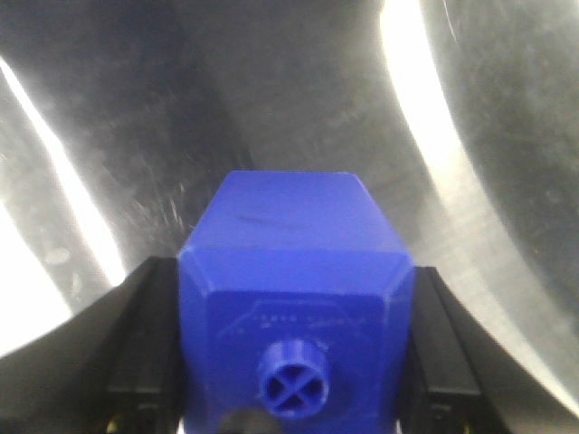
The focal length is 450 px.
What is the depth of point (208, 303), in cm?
7.8
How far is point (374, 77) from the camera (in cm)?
31.2
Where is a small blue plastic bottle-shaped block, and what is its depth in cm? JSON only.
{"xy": [296, 271], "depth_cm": 8.1}
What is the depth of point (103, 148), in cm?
28.7
